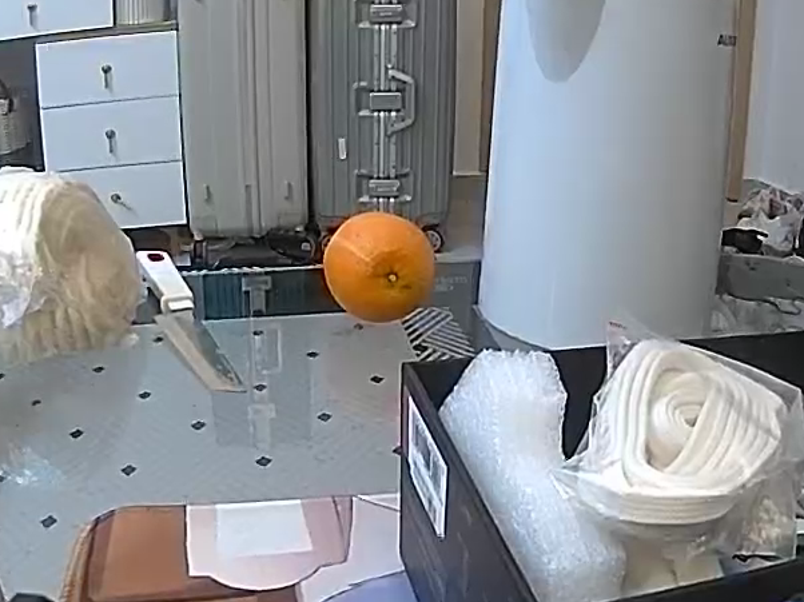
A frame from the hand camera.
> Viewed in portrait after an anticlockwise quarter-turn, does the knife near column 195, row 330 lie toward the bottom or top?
bottom
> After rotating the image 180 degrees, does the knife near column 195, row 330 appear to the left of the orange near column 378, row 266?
no
